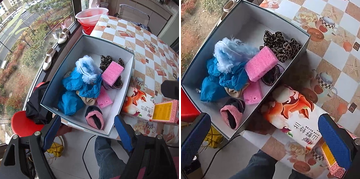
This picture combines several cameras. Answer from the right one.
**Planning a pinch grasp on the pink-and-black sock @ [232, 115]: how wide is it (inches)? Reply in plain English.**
The real width of the pink-and-black sock @ [232, 115] is roughly 2.3 inches.

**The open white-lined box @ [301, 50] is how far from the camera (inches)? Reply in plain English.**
The distance from the camera to the open white-lined box @ [301, 50] is 9.9 inches.

